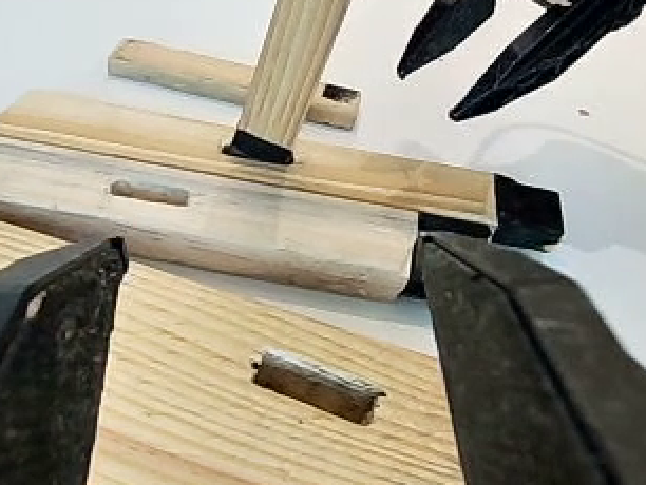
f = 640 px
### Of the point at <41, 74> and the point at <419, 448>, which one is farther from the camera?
The point at <41, 74>

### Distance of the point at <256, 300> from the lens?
23.3 cm

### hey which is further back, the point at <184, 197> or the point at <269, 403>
The point at <184, 197>

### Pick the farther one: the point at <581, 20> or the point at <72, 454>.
The point at <581, 20>

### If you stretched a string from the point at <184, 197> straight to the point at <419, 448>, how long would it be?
12.7 cm

